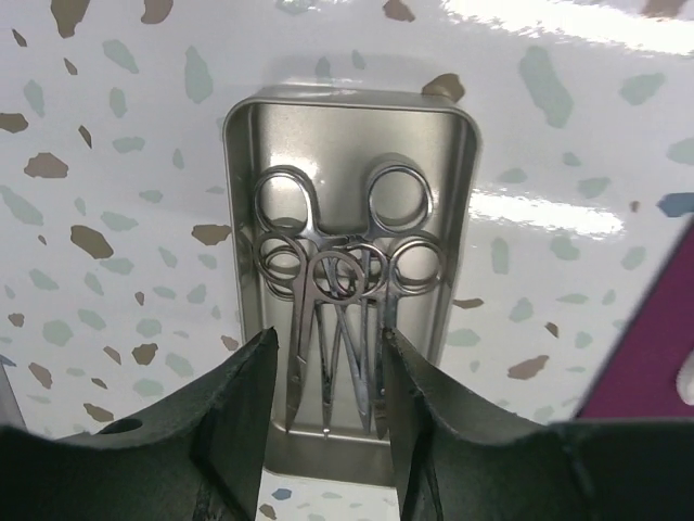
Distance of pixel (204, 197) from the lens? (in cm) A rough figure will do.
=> 19
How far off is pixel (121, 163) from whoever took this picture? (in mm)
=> 181
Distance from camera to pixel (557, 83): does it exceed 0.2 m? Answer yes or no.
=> no
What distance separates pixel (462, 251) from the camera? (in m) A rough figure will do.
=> 0.19
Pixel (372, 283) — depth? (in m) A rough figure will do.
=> 0.20
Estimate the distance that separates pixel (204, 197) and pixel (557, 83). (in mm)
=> 149
